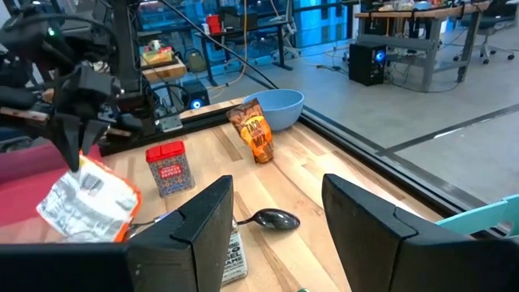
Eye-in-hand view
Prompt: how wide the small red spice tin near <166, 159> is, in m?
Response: Around 0.059m across.

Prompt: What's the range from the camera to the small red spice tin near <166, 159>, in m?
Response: Estimated at 0.445m.

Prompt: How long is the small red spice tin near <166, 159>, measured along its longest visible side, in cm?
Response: 8.8cm or so.

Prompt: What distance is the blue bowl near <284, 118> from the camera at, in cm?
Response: Looks like 60.7cm.

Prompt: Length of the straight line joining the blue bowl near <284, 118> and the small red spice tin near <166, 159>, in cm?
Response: Looks like 28.1cm.

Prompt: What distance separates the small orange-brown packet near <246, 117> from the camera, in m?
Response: 0.510m or so.

